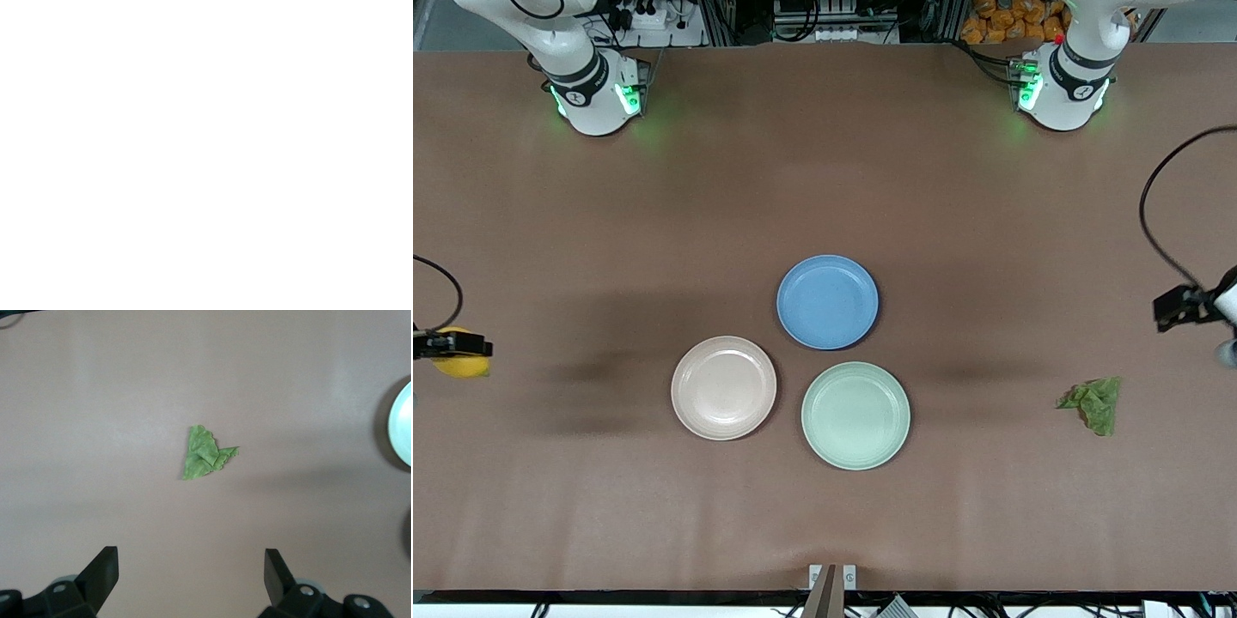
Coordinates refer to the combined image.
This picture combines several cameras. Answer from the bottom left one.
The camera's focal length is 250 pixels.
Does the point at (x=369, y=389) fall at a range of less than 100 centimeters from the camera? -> Yes.
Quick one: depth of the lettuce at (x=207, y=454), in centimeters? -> 49.0 centimeters.
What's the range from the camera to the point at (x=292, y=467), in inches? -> 19.6 inches.
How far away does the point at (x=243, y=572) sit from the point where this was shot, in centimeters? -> 52.8 centimeters.
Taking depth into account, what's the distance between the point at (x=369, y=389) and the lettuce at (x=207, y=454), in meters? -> 0.334 meters.
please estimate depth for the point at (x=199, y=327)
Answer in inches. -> 18.8 inches.
